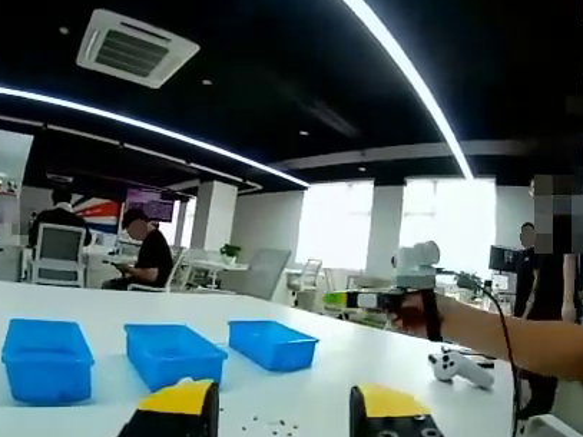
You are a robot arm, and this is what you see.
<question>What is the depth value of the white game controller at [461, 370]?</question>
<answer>1.5 ft</answer>
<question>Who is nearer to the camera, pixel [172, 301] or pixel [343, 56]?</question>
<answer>pixel [172, 301]</answer>
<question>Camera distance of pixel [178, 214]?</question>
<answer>17.5 ft</answer>
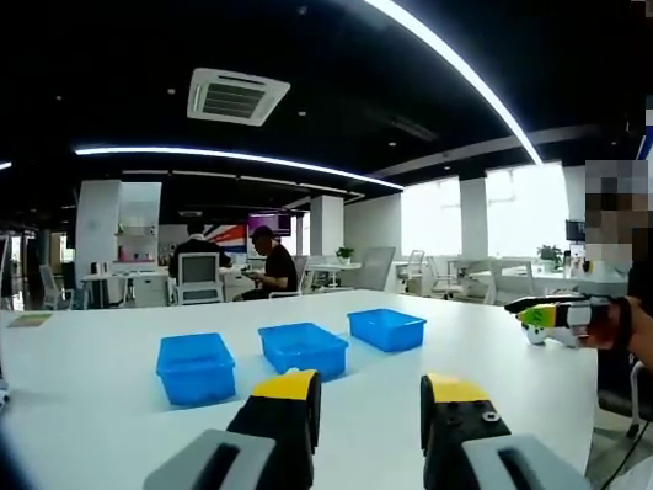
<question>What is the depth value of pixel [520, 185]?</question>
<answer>10.9 ft</answer>
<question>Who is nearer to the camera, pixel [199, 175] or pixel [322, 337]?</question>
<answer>pixel [322, 337]</answer>
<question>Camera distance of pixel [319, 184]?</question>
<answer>16.6 ft</answer>
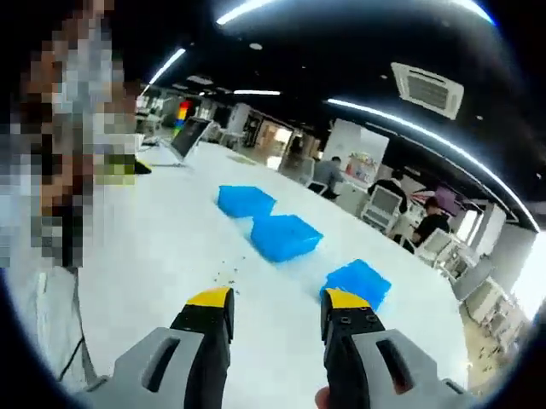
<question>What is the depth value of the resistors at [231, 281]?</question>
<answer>1.0 ft</answer>
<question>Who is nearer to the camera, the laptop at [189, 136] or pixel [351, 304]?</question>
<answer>pixel [351, 304]</answer>
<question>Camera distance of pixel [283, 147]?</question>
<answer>15.2 ft</answer>
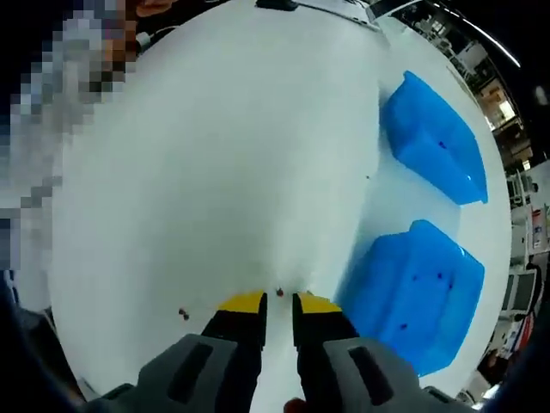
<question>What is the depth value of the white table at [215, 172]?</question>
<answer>0.5 ft</answer>
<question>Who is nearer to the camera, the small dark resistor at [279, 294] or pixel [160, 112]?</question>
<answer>the small dark resistor at [279, 294]</answer>
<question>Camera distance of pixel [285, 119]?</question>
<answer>0.5 ft</answer>
